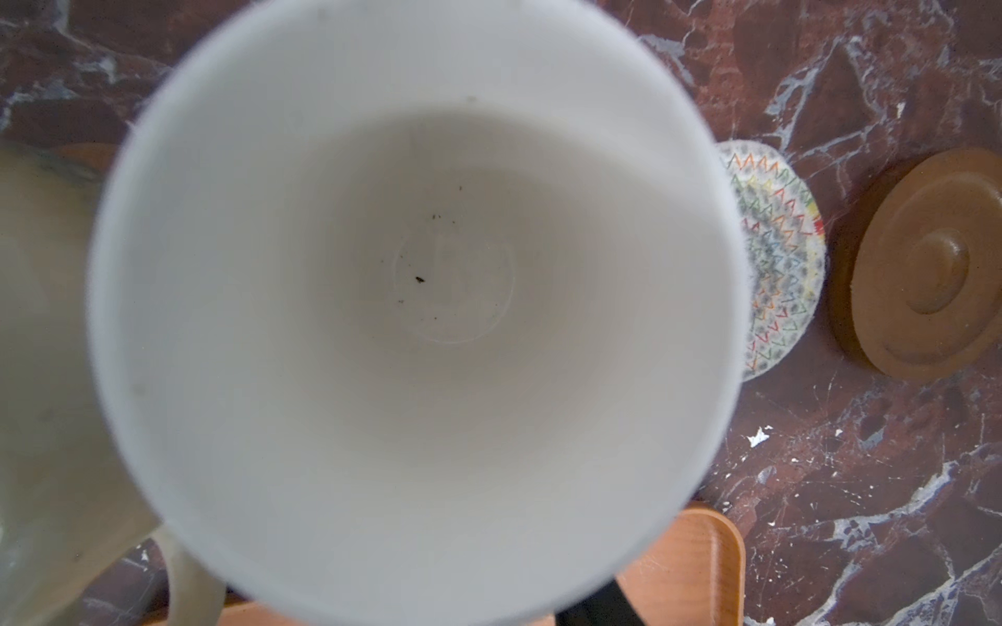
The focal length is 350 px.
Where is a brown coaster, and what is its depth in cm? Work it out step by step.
Location: (916, 272)
Edges: (916, 165), (916, 380)
Apparent span = 380 - 165 = 215 px
Real span ≈ 10.4 cm
Distance = focal length × real span / apparent span = 350 × 10.4 / 215 = 16.9 cm
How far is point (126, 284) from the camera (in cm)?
4.0
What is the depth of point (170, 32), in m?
0.125
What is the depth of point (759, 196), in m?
0.161
